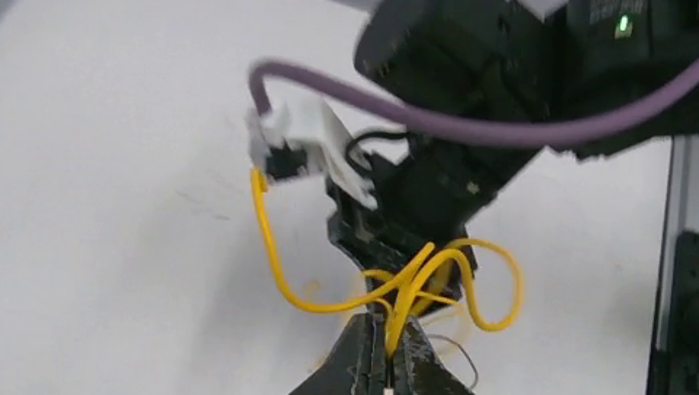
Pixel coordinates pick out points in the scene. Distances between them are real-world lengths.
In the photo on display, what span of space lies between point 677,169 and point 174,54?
0.55 m

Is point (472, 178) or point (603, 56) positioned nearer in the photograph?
point (603, 56)

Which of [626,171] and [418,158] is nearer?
[418,158]

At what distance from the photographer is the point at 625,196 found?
636mm

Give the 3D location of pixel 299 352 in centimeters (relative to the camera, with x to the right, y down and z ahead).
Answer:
(-4.2, 13.4, 53.5)

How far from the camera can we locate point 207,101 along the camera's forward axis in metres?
0.65

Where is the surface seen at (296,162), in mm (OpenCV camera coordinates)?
(-29, -18, 358)

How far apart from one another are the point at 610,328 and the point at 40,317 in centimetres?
50.3

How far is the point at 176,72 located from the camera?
662 millimetres

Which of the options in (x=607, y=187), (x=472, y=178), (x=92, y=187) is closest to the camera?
(x=472, y=178)

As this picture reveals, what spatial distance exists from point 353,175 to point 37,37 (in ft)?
1.53

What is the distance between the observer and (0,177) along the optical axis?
1.939 feet

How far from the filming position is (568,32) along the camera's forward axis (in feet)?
1.02

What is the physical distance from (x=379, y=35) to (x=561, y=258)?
35.9 centimetres

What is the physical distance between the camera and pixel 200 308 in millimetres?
545

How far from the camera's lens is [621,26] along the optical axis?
276 mm

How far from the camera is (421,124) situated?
30.7cm

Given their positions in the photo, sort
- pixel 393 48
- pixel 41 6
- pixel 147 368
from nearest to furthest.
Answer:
1. pixel 393 48
2. pixel 147 368
3. pixel 41 6

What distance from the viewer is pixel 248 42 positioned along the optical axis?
2.256 ft

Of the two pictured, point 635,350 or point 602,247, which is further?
point 602,247

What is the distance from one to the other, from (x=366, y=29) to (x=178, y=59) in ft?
1.23

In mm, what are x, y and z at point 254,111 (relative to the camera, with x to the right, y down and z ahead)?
(-53, -48, 368)

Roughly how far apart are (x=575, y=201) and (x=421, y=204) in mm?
324
